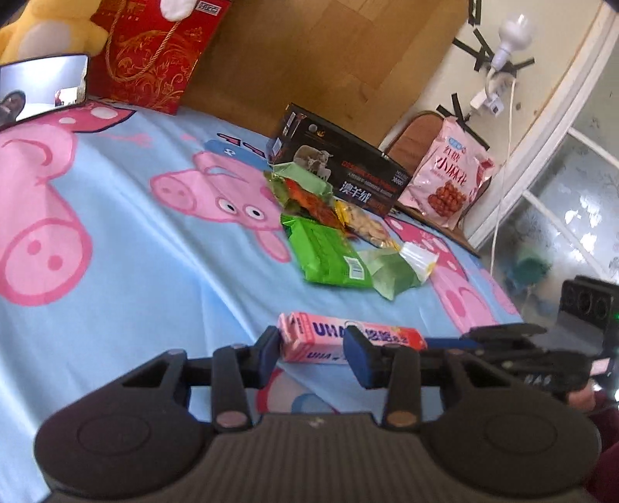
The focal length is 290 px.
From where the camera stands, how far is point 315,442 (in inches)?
1.99

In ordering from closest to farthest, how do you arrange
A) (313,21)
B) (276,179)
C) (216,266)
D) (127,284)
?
(127,284), (216,266), (276,179), (313,21)

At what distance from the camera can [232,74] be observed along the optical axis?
1.317ft

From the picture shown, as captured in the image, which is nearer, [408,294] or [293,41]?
[408,294]

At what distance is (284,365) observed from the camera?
0.501 feet

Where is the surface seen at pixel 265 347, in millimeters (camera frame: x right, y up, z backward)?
(-21, -33, -112)

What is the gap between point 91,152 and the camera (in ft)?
0.57

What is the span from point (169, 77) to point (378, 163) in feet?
1.05

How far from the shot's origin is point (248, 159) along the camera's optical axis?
332 mm

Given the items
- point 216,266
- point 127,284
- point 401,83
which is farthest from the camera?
point 401,83

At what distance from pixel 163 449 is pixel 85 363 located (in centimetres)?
8.4

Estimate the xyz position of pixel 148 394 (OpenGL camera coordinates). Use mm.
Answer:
(-44, -34, -60)

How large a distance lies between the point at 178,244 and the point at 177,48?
1.022 ft

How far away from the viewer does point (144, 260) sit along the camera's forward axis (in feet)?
0.48

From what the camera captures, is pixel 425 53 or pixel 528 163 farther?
pixel 528 163

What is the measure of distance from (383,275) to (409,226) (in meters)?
0.25

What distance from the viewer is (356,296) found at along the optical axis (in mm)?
239

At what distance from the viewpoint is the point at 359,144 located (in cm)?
34.6

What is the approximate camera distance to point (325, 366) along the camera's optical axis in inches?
6.63

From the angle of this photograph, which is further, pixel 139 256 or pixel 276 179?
pixel 276 179

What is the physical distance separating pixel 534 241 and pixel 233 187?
770mm

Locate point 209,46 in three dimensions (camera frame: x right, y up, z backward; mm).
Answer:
(-182, 368, -354)

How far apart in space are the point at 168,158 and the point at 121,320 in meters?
0.18
